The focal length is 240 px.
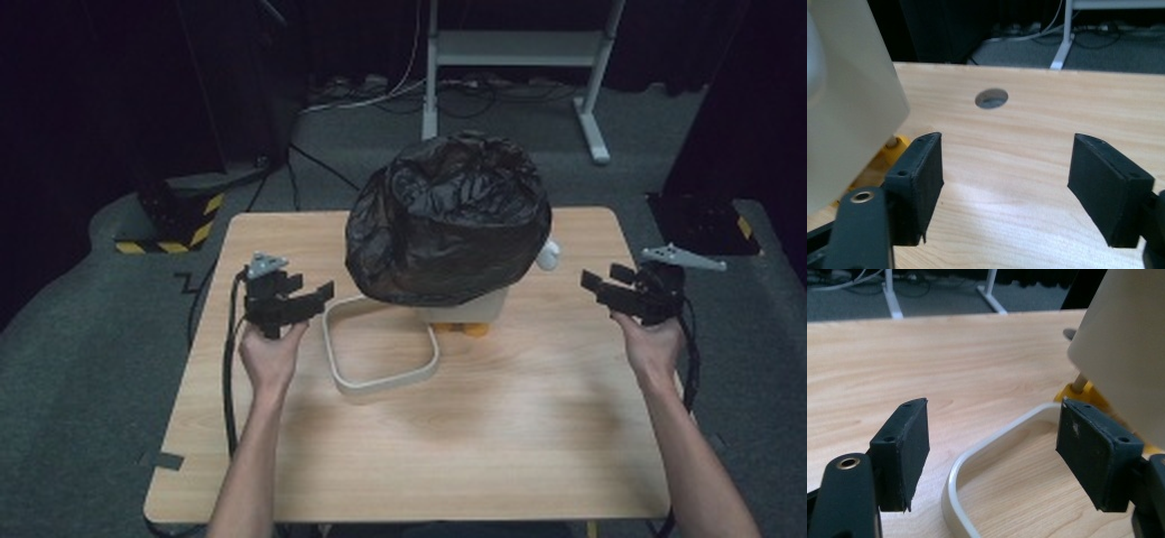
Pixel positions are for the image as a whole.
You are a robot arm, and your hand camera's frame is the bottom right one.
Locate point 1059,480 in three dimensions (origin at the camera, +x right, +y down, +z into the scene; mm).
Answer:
(71, 75, 242)

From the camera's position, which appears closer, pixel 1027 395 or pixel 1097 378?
pixel 1097 378

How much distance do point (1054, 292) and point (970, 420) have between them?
2.459 m

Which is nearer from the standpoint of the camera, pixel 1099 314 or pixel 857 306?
pixel 1099 314

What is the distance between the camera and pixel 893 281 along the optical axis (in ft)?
5.734

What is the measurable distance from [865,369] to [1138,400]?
0.274 metres

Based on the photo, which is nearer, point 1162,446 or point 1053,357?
point 1162,446

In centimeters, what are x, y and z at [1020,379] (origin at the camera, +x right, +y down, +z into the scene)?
(4.5, -3.2, 32.9)

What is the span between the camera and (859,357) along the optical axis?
0.931 feet

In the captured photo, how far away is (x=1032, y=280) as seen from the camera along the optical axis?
230.0 centimetres

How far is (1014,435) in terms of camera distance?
0.265 metres

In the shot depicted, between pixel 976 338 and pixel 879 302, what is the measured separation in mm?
1450

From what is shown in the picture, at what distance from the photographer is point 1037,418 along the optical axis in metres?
0.282

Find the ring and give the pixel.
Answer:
(967, 465)

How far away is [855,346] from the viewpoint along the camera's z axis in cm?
29.4

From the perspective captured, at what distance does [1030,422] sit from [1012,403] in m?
0.035

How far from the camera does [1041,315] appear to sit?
47.1cm

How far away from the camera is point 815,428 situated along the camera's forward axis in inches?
8.33
